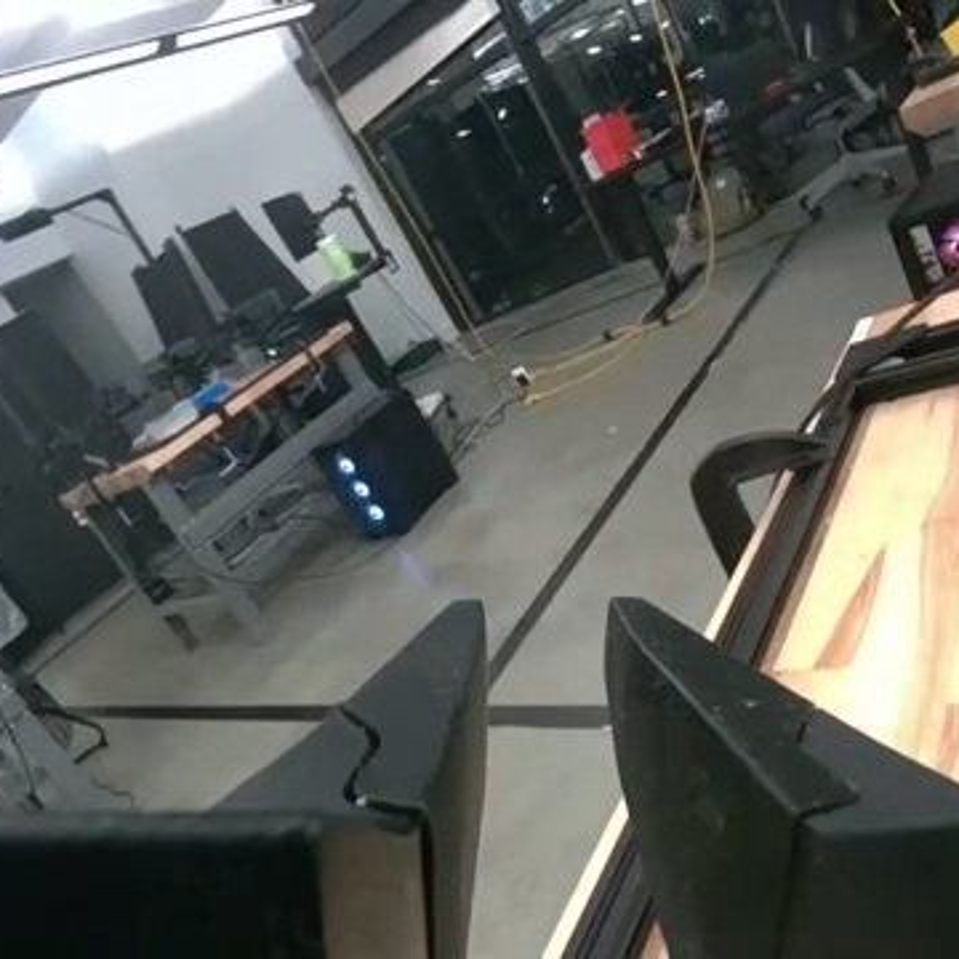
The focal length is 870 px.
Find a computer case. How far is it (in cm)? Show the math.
Location: (384, 464)
Opposite edges: (357, 418), (420, 517)
Size in pixels = sqrt((420 - 357)^2 + (517 - 418)^2) = 117 px
True size: about 50.9 cm
Distance = focal length * true size / size in pixels = 870 * 50.9 / 117 = 378.5 cm
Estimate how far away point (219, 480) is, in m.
3.57
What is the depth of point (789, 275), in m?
3.97
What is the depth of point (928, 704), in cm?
38.0
